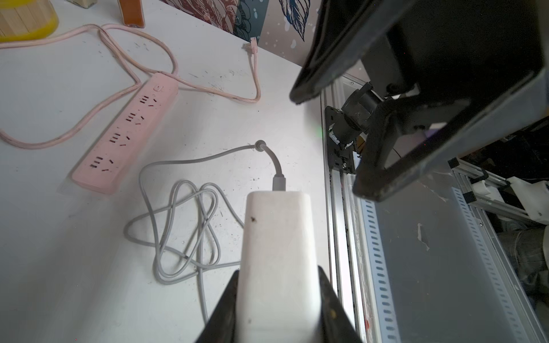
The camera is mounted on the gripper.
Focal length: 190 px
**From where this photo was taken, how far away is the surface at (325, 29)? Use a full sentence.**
The surface at (325, 29) appears at a camera distance of 3.4 inches.

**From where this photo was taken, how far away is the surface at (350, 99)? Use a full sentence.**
The surface at (350, 99) appears at a camera distance of 16.3 inches.

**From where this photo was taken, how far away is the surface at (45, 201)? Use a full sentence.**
The surface at (45, 201) appears at a camera distance of 9.8 inches.

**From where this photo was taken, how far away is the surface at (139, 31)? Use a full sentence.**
The surface at (139, 31) appears at a camera distance of 17.0 inches.

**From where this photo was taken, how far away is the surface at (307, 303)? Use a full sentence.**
The surface at (307, 303) appears at a camera distance of 2.6 inches.

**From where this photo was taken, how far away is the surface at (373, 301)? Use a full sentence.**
The surface at (373, 301) appears at a camera distance of 13.6 inches.

